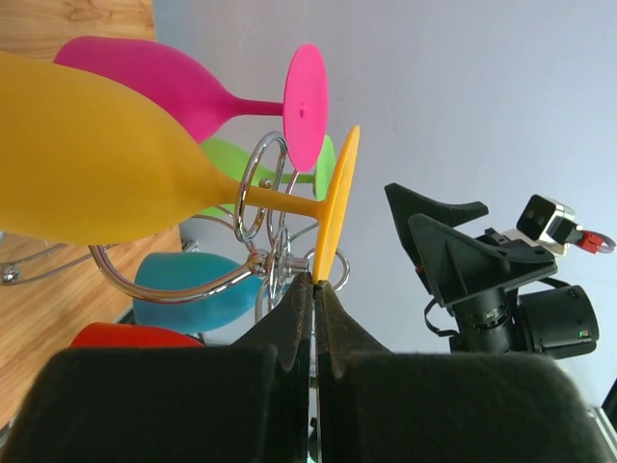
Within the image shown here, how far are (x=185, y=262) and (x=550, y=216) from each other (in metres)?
0.352

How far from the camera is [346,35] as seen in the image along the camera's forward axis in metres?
0.607

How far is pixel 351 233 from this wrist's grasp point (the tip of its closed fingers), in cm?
60.5

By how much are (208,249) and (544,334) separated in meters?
0.672

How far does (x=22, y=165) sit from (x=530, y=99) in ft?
2.195

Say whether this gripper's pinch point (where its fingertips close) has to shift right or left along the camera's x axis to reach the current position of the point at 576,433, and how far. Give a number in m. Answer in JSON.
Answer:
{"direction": "right", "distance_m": 0.022}

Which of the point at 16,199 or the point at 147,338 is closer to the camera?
the point at 16,199

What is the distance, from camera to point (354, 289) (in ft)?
2.640

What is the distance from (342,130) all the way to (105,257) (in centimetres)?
48.8

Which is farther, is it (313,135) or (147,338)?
(147,338)

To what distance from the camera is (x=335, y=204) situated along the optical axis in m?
0.147

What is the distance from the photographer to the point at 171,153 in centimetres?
15.0

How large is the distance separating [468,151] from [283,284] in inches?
19.91

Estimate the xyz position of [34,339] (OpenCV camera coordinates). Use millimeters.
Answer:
(-338, 125, 448)

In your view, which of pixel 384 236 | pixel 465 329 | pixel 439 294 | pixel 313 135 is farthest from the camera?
pixel 384 236

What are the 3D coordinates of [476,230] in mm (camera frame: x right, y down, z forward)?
(302, -9, 698)

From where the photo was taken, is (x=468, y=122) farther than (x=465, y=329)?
Yes

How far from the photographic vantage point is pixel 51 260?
0.458 metres

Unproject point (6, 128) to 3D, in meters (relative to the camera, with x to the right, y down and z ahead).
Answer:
(-0.104, -0.036, 0.126)

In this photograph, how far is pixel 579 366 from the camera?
78.8cm

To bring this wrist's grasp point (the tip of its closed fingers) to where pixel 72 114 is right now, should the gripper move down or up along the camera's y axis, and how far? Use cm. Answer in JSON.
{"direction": "up", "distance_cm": 6.2}

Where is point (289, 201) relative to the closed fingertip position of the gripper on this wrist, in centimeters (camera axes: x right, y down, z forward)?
(-0.9, -3.2, 0.2)

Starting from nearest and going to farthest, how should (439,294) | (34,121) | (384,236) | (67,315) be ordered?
(34,121)
(439,294)
(67,315)
(384,236)

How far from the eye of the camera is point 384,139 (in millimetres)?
661

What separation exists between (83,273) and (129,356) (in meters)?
0.568

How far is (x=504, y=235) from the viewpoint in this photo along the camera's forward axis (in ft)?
1.293

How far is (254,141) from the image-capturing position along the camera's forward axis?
0.706 meters
